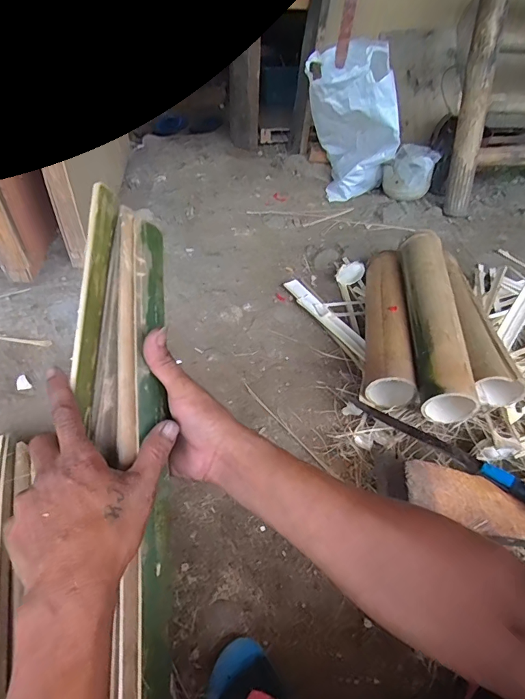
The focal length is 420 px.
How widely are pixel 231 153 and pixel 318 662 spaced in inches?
64.52

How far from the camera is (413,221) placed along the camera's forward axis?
4.585ft

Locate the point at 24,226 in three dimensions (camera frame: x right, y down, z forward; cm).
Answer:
(-50.6, -26.3, 88.5)

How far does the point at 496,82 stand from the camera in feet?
5.389

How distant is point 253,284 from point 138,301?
80.5cm

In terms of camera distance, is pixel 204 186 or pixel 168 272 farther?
pixel 204 186

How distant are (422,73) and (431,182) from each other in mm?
370

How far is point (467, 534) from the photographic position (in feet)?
0.967

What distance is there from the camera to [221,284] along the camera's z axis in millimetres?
1136

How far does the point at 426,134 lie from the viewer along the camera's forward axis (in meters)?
1.545

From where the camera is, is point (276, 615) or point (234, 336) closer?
point (276, 615)

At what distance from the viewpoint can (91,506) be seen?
0.914 feet

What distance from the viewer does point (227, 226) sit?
52.53 inches

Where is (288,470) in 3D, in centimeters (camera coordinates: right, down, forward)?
(2.1, 9.8, 33.6)

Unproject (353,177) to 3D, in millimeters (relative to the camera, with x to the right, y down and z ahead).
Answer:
(310, -584, 1411)

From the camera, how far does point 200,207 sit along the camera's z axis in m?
1.383

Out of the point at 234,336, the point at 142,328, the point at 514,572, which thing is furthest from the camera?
the point at 234,336

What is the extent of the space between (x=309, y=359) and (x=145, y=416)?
0.696 metres

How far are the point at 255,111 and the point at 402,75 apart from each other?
0.537 meters

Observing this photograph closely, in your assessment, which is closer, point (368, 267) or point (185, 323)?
point (185, 323)

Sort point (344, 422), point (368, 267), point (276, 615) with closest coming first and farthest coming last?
point (276, 615), point (344, 422), point (368, 267)

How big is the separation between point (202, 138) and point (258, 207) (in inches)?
21.51

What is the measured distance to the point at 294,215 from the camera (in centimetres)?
142.2
